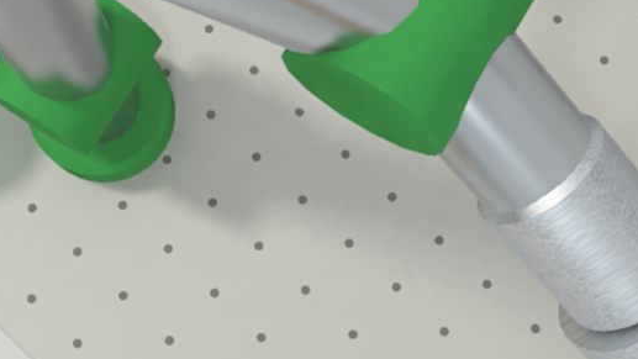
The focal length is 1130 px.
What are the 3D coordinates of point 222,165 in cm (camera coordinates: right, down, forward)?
(-5.6, -0.8, 65.8)

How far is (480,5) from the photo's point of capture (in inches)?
13.86

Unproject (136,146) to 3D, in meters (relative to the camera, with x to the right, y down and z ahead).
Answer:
(-0.101, -0.018, 0.623)

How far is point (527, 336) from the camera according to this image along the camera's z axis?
2.132 ft

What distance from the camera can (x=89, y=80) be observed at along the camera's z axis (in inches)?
19.66

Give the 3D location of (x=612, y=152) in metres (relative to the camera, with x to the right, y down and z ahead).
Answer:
(0.101, -0.009, 0.391)

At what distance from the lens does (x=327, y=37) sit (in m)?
0.339

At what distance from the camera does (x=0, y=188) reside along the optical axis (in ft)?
2.137

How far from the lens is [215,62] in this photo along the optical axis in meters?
0.668

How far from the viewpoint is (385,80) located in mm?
342

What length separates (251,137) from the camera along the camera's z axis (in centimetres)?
66.1

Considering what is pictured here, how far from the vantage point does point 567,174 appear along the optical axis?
1.254ft

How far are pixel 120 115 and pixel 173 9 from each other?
108 millimetres
